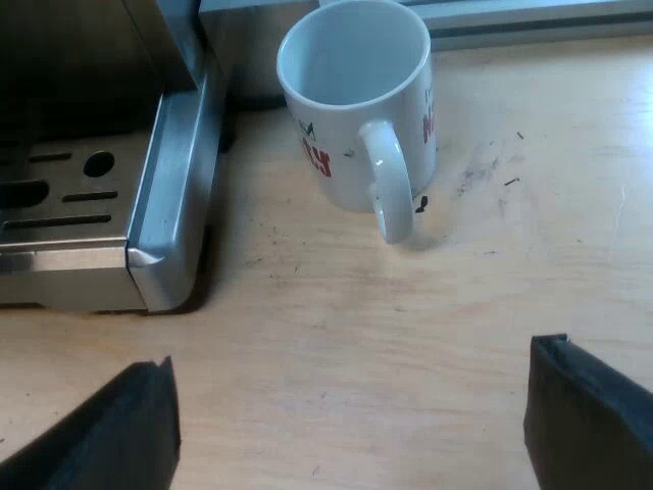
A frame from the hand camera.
Find the machine and give the pixel.

x=61, y=61

Compute the depth difference, the steel drip tray at x=102, y=205 minus pixel x=470, y=443. Give it in centimeters.

Around 4.7 centimeters

